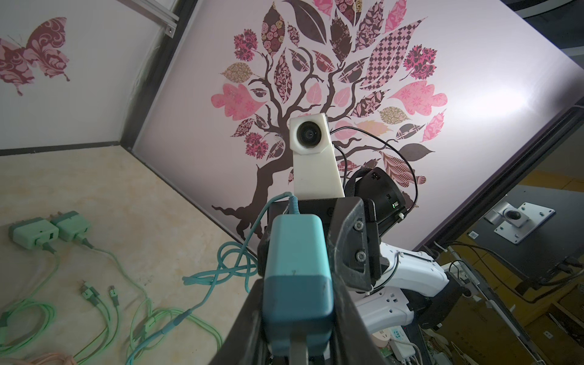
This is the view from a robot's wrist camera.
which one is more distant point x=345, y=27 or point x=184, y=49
point x=184, y=49
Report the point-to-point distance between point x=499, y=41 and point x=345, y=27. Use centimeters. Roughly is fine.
39
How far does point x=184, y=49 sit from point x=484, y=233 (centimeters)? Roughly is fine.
109
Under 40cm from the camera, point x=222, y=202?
Nope
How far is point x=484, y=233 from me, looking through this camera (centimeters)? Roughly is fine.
62
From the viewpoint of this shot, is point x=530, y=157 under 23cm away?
Nope
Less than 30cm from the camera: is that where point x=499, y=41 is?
Nope
